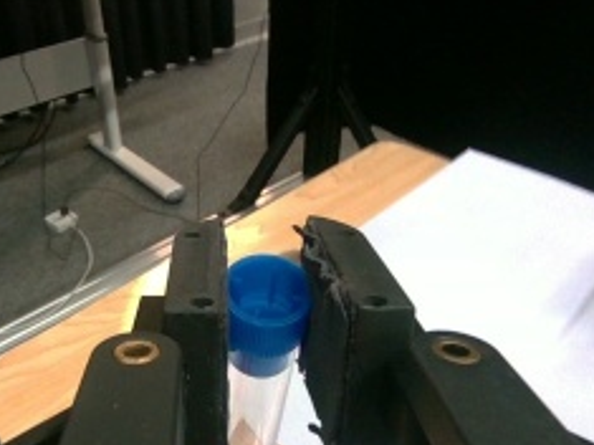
- How far does the blue-capped tube at pixel 261,388 lie from the point of view of this shot? A rough figure will do. Write numbers in words.
- ten centimetres
- At what distance from the camera does point 195,56 appear? A rough figure will do. Write numbers in words.
- two hundred fifty centimetres
- Quick one: depth of point 130,312? A rough figure will do. Write numbers in words.
- forty-one centimetres
- Need depth of point 322,74 from the camera. A rough figure will do. Write numbers in words.
- one hundred forty-nine centimetres
